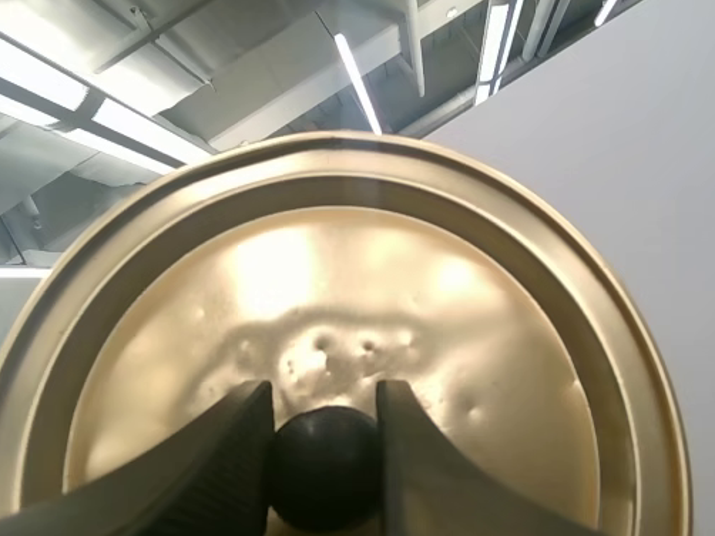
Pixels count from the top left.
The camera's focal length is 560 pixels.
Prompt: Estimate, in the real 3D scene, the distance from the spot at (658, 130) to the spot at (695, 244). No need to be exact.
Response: 12 cm.

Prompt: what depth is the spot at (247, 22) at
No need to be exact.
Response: 257 cm.

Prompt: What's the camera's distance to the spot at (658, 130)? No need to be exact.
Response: 49 cm.

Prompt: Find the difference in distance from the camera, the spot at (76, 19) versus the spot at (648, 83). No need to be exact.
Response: 170 cm.

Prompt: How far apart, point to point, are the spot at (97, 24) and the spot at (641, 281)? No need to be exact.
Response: 246 cm.

